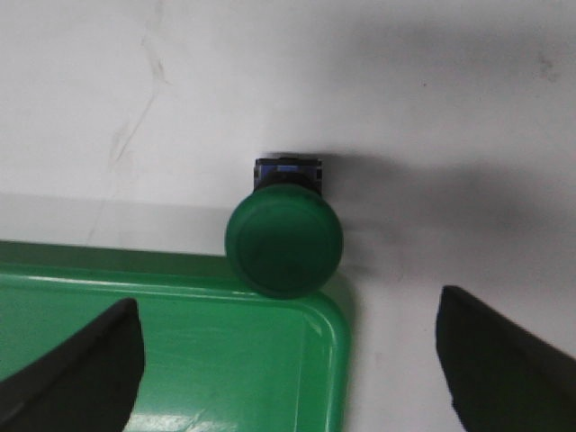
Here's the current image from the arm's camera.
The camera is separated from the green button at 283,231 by 0.14 m.
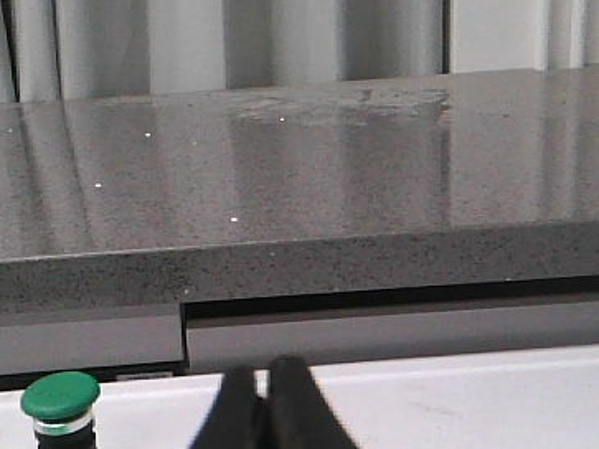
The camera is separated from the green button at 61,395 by 0.40 m.
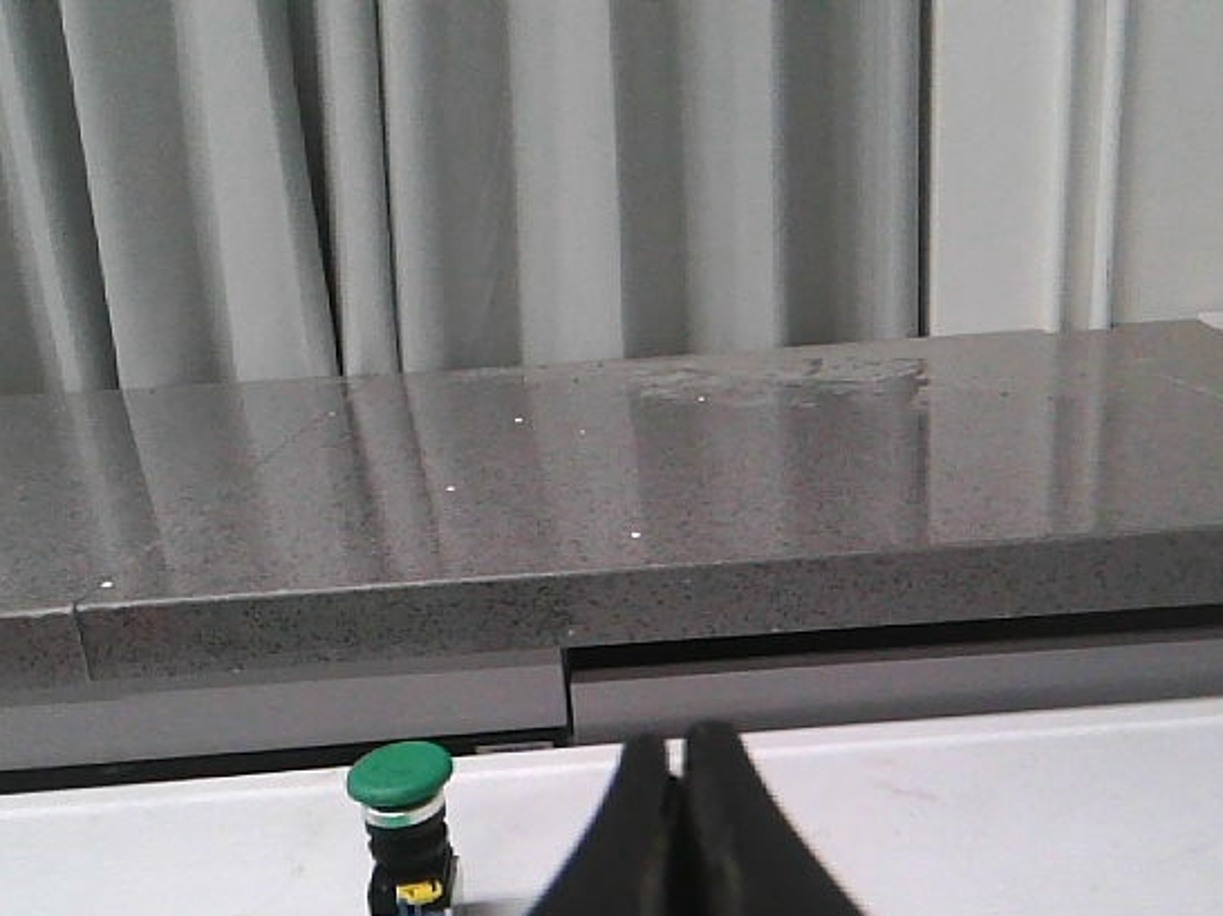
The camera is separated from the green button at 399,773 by 0.40 m.
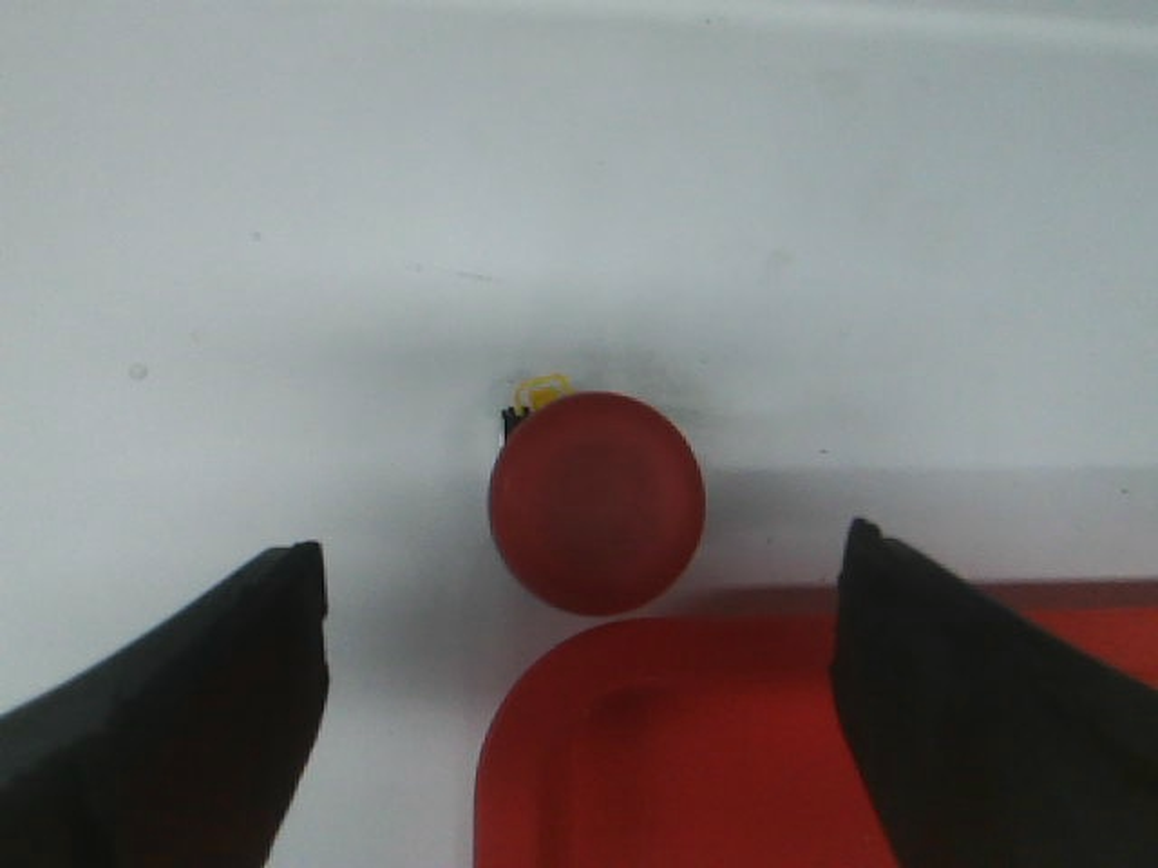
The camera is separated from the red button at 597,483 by 0.16 m.
